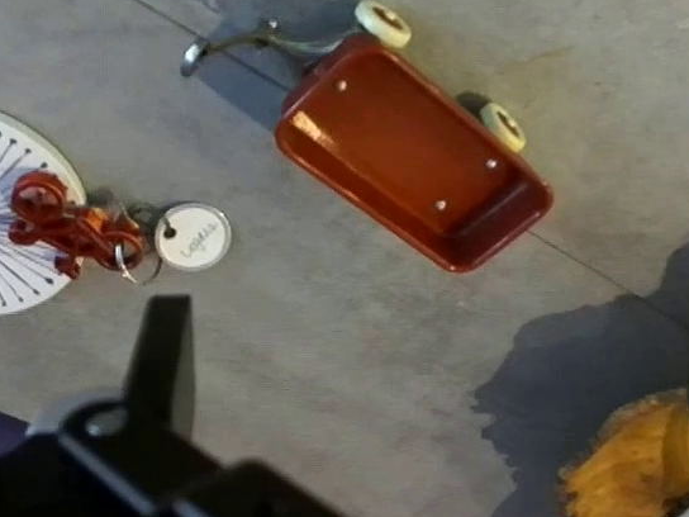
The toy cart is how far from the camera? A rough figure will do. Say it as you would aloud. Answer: thirty-four centimetres
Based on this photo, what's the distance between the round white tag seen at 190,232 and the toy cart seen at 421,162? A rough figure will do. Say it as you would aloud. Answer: ten centimetres
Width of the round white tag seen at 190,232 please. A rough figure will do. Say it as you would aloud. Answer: three centimetres
